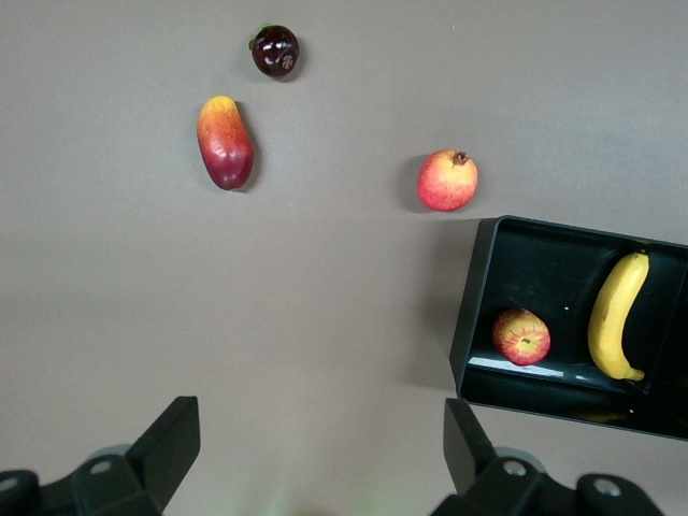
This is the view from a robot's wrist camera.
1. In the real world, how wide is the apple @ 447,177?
about 2.9 inches
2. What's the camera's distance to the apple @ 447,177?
about 20.0 inches
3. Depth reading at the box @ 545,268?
about 23.5 inches
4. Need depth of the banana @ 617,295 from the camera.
about 22.1 inches
